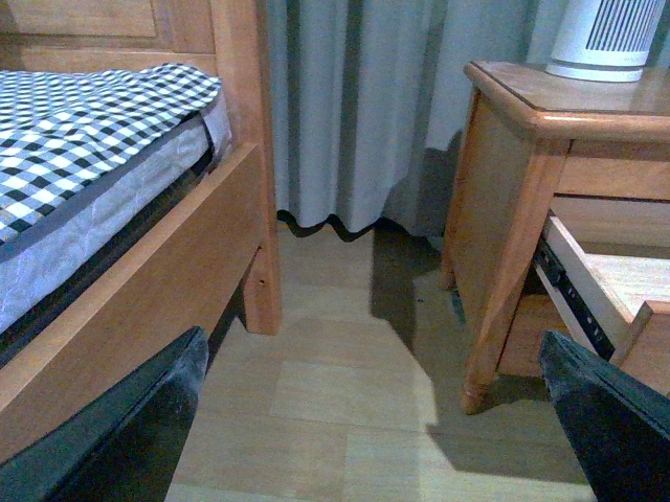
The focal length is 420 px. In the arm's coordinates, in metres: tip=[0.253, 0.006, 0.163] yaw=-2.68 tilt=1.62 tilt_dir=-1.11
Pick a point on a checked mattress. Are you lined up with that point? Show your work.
Checked mattress: at (95, 116)
Spot straight below the gripper: below the picture
Gap right in the picture ≈ -0.219 m
Gap up in the picture ≈ 0.301 m
Picture right, in the arm's axes = (cos(yaw), sin(yaw)) = (cos(-2.68), sin(-2.68)) = (-0.895, -0.445)
Picture up, in the arm's axes = (-sin(yaw), cos(yaw)) = (0.445, -0.895)
Move = gap right · picture right + gap up · picture up = -0.219 · (-0.895, -0.445) + 0.301 · (0.445, -0.895) = (0.330, -0.172) m
New position = tip + move = (0.253, 0.006) + (0.330, -0.172) = (0.583, -0.166) m
Length of the move = √(0.330² + (-0.172)²) = 0.372 m
Lined up (within 0.02 m)? 0.372 ≥ 0.02, so no
